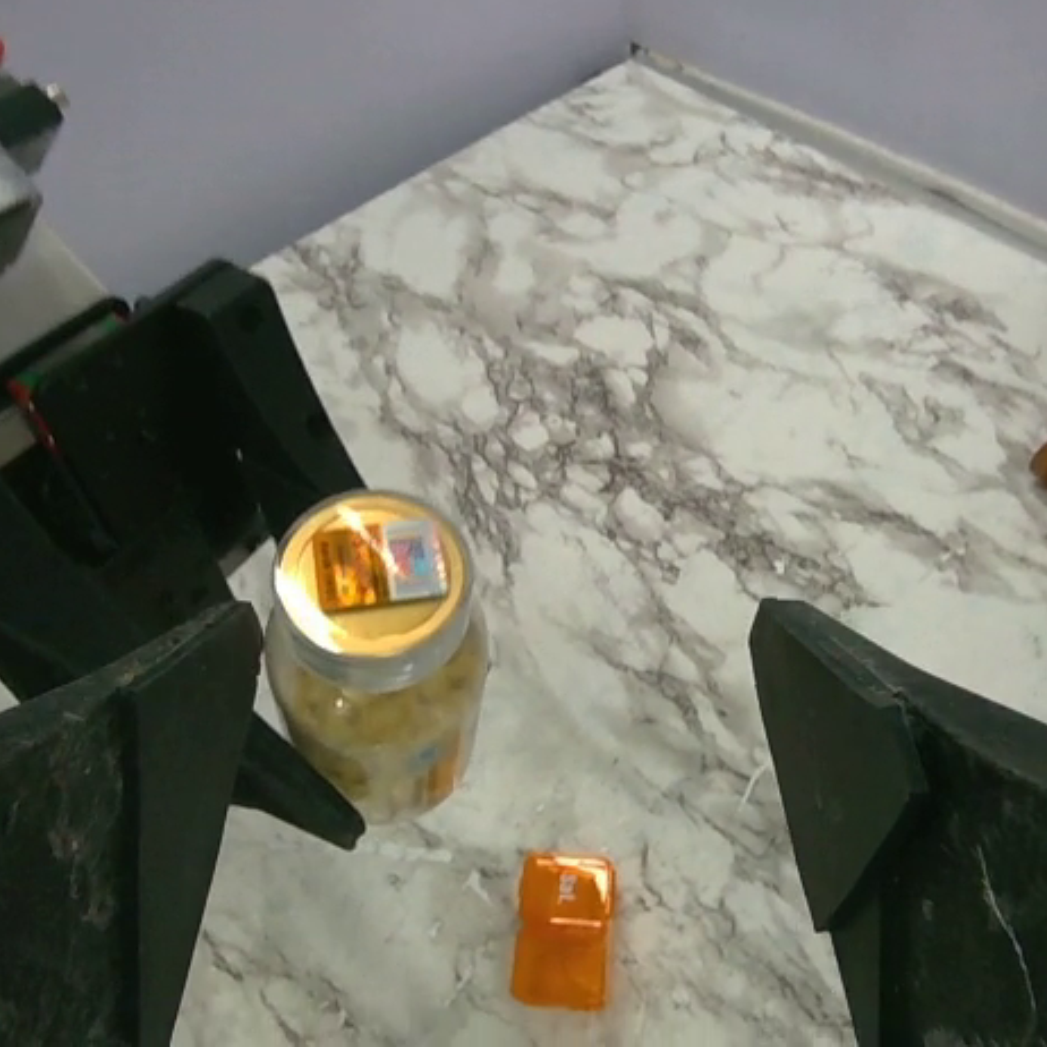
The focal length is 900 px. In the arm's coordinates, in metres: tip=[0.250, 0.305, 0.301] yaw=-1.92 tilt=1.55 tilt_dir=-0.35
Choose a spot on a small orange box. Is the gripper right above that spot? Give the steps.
Small orange box: pixel (569, 889)
Spot straight below the gripper: (600, 956)
Offset right in the picture ~ -0.011 m
Offset up in the picture ~ 0.026 m
Picture right, in the arm's axes = (cos(yaw), sin(yaw)) = (cos(-1.92), sin(-1.92)) = (-0.342, -0.940)
Picture up, in the arm's axes = (-sin(yaw), cos(yaw)) = (0.940, -0.342)
Move = offset right * picture right + offset up * picture up = -0.011 * (-0.342, -0.940) + 0.026 * (0.940, -0.342) = (0.028, 0.001) m
Goal = tip + move = (0.250, 0.305) + (0.028, 0.001) = (0.278, 0.306) m
Distance to move = sqrt(0.028**2 + 0.001**2) = 0.028 m
Lined up (within 0.02 m)? 0.028 >= 0.02, so no
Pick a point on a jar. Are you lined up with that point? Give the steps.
Jar: pixel (377, 651)
Spot straight below the gripper: (600, 956)
Offset right in the picture ~ -0.026 m
Offset up in the picture ~ 0.004 m
Picture right, in the arm's axes = (cos(yaw), sin(yaw)) = (cos(-1.92), sin(-1.92)) = (-0.342, -0.940)
Picture up, in the arm's axes = (-sin(yaw), cos(yaw)) = (0.940, -0.342)
Move = offset right * picture right + offset up * picture up = -0.026 * (-0.342, -0.940) + 0.004 * (0.940, -0.342) = (0.013, 0.023) m
Goal = tip + move = (0.250, 0.305) + (0.013, 0.023) = (0.263, 0.328) m
Distance to move = sqrt(0.013**2 + 0.023**2) = 0.026 m
Lined up (within 0.02 m)? 0.026 >= 0.02, so no
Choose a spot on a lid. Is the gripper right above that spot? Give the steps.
Lid: pixel (372, 569)
Spot straight below the gripper: (600, 956)
Offset right in the picture ~ -0.028 m
Offset up in the picture ~ 0.021 m
Picture right, in the arm's axes = (cos(yaw), sin(yaw)) = (cos(-1.92), sin(-1.92)) = (-0.342, -0.940)
Picture up, in the arm's axes = (-sin(yaw), cos(yaw)) = (0.940, -0.342)
Move = offset right * picture right + offset up * picture up = -0.028 * (-0.342, -0.940) + 0.021 * (0.940, -0.342) = (0.029, 0.019) m
Goal = tip + move = (0.250, 0.305) + (0.029, 0.019) = (0.279, 0.324) m
Distance to move = sqrt(0.029**2 + 0.019**2) = 0.035 m
Lined up (within 0.02 m)? 0.035 >= 0.02, so no
